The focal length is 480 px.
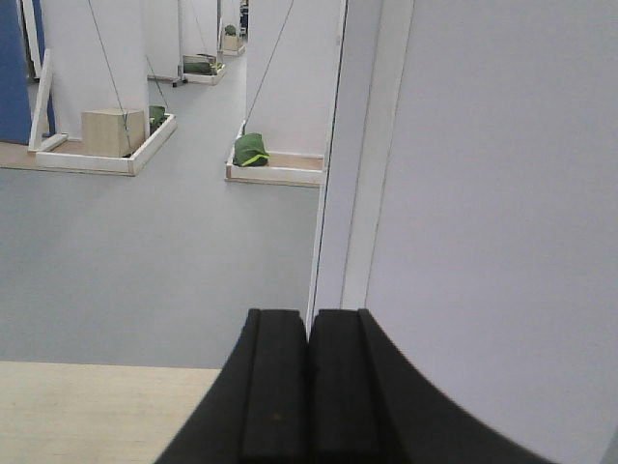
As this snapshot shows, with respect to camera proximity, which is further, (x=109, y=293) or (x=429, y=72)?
(x=109, y=293)

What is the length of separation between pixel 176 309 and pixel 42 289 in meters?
0.616

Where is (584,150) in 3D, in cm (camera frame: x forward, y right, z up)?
(52.5, 29.7, 7.2)

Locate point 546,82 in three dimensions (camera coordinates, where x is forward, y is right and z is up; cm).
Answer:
(49.4, 24.0, 13.7)

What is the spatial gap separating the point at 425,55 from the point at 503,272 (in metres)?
0.278

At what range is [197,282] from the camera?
226.1 cm

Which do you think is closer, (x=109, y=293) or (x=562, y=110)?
(x=562, y=110)

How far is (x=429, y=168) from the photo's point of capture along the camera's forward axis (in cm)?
52.4

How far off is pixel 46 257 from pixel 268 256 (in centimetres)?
108.5

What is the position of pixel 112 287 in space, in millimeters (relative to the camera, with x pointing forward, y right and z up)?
(2170, -891, -317)

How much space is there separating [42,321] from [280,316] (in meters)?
2.138

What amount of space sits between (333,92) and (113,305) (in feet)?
6.012

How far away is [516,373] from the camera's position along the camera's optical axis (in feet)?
2.115

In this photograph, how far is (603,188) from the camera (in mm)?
546

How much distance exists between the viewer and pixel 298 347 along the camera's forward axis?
9.6 cm

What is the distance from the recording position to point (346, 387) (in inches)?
3.36

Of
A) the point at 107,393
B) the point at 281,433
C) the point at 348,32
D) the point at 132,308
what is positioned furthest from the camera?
the point at 132,308

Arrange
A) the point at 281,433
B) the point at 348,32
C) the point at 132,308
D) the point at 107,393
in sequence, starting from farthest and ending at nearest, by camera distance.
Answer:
1. the point at 132,308
2. the point at 107,393
3. the point at 348,32
4. the point at 281,433

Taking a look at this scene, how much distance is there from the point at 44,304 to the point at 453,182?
6.557 ft

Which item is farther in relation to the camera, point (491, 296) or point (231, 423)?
point (491, 296)

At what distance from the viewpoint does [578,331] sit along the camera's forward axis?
0.620 meters

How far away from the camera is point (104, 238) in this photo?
8.480ft

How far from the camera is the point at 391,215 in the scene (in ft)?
1.786
